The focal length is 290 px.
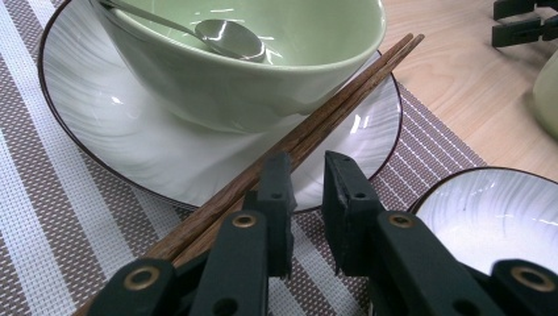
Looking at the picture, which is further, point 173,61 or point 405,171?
point 405,171

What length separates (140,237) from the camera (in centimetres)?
12.0

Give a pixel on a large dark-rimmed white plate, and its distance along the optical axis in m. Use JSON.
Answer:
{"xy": [494, 211], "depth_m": 0.149}

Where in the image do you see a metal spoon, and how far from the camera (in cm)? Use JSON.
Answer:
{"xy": [230, 36], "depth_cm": 16.2}

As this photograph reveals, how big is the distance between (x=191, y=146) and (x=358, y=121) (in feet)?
0.32

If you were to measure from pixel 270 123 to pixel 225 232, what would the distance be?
60mm

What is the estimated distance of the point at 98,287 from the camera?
0.11 metres

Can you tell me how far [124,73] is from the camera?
0.15m

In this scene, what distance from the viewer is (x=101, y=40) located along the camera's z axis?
0.499 feet

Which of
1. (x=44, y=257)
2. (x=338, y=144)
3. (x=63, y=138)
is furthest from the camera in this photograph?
(x=338, y=144)

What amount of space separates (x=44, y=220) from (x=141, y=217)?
3.6 cm

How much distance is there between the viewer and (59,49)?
5.04 inches

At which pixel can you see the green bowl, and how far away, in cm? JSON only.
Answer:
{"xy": [263, 66], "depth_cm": 8.5}

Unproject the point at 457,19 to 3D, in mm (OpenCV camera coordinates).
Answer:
(215, -168, 342)

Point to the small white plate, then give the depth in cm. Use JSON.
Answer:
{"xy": [132, 145], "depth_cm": 13.2}

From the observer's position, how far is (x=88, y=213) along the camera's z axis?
0.393ft

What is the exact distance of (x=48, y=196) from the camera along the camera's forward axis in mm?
119

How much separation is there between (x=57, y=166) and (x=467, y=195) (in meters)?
0.19

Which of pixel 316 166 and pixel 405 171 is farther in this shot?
pixel 405 171

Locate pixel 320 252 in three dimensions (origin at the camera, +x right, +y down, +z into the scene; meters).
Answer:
(0.020, 0.045, 0.138)

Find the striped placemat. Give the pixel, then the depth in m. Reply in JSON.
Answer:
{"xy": [40, 217], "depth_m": 0.114}

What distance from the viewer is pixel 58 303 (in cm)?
10.2
